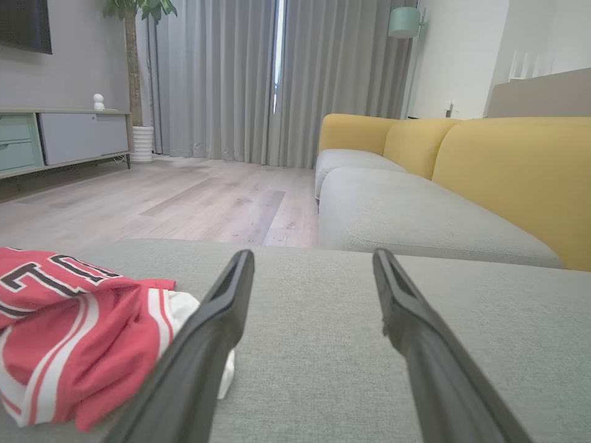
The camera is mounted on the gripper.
> How much depth separates pixel (575, 220) from pixel (458, 184)? Report lengths in centimetres. Just the number.
63.6
> How far is pixel (401, 130) located from pixel (26, 325)? Report lengths in centimetres. Just the number.
246.9
> Tell me which of pixel (26, 325) and pixel (345, 36) sits nearer to the lens.
pixel (26, 325)
> Straight-line distance, pixel (458, 184) to pixel (458, 197)? Report lengths in centimetres. Just the number.
24.9
> Estimate the distance between the camera and pixel (458, 197). Report lengths in centimetres. Just the number.
112.4
